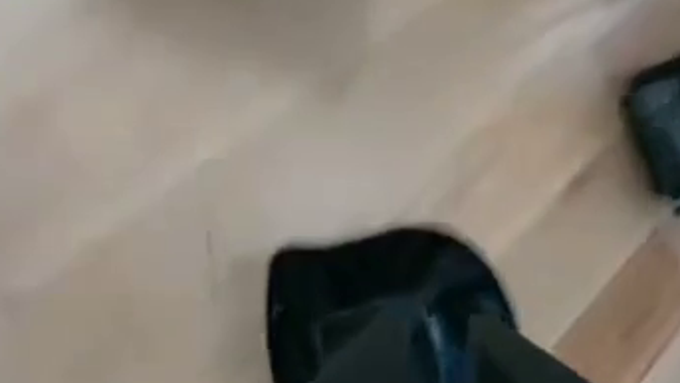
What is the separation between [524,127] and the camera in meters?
0.26

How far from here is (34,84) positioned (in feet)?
0.62

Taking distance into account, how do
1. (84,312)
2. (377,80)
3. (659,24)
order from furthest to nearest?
(659,24) → (377,80) → (84,312)

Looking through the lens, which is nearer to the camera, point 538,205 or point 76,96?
point 76,96

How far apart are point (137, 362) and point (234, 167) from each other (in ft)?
0.21

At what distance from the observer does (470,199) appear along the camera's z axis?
9.47 inches

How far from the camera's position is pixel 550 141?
0.849 feet

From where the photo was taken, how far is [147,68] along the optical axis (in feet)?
0.66

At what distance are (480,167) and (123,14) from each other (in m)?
0.13

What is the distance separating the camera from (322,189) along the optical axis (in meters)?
0.22

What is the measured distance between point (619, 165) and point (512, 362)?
0.711ft

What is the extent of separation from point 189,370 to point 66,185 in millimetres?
64

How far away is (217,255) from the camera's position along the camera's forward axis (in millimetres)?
202

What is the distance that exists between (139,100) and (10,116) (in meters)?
0.04

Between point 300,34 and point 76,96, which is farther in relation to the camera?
point 300,34

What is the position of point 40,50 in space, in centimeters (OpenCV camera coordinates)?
(-8.4, -4.0, 19.2)

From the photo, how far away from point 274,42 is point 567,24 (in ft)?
0.43

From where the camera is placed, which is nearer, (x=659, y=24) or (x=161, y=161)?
(x=161, y=161)

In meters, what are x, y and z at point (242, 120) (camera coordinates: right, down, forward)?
(-0.031, -0.023, 0.212)

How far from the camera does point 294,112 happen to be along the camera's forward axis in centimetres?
21.9

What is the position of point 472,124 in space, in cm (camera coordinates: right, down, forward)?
(5.1, -2.6, 24.6)

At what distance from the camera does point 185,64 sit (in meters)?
0.21

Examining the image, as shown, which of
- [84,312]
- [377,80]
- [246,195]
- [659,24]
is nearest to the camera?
[84,312]
